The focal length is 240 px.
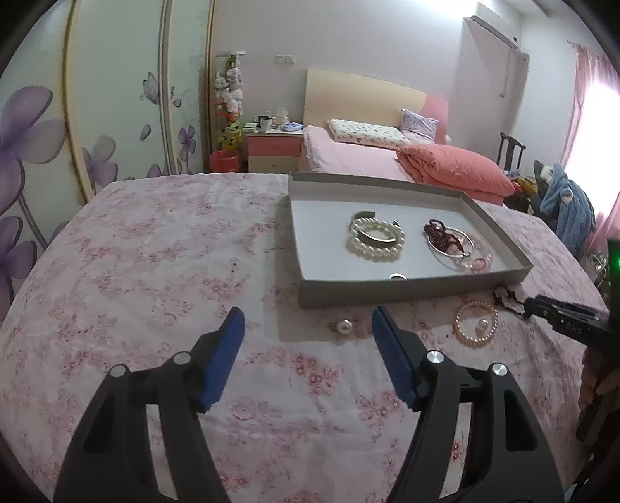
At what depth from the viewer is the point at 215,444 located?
0.343 feet

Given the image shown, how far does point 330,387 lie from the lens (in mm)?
147

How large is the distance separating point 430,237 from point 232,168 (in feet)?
5.997

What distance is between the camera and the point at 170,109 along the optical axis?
1085 millimetres

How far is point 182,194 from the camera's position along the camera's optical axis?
330 millimetres

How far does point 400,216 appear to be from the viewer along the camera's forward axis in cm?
33.2

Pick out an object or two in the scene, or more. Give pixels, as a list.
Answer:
- small ring (398, 276)

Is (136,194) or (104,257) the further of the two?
(136,194)

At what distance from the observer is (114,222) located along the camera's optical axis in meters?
0.262

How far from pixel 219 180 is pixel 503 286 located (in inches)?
18.15

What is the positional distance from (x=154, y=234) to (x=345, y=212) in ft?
0.830

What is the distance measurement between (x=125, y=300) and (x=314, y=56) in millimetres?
2269

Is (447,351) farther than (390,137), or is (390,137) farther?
(390,137)

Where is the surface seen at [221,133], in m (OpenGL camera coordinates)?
(-0.775, 1.050, -1.815)

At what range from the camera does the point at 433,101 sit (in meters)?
1.807

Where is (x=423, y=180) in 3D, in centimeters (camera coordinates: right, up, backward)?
(66.1, 41.6, -122.5)

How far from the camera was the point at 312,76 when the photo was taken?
1.663 metres

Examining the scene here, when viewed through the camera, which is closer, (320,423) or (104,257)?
(320,423)
